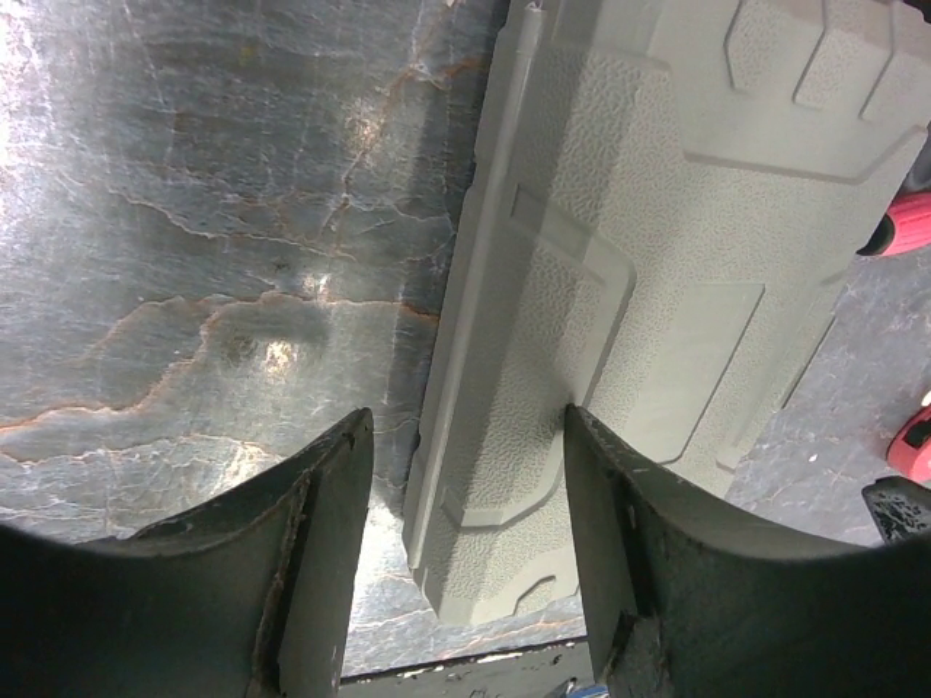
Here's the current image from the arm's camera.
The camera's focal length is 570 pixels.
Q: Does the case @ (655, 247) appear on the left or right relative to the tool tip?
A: right
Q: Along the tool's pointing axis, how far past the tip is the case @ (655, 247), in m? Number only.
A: 0.018
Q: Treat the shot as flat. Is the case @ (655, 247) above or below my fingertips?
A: above
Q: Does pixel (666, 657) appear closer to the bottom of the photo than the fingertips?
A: yes
